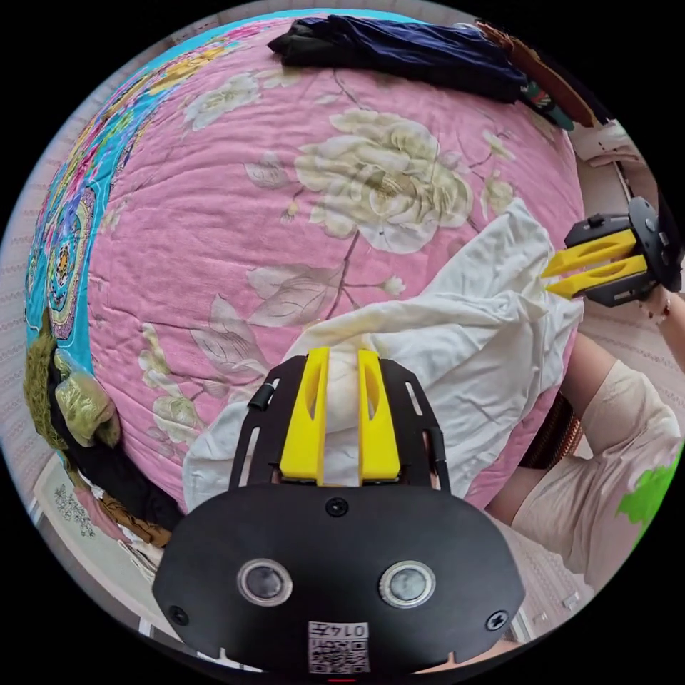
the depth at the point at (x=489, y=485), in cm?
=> About 23.0 cm.
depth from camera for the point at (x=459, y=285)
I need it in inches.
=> Maybe 6.2 in.
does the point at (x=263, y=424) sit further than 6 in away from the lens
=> nope
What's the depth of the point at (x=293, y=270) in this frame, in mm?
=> That's 144 mm.
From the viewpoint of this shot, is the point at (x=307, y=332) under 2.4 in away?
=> nope
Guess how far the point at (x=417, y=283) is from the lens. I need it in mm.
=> Roughly 154 mm.
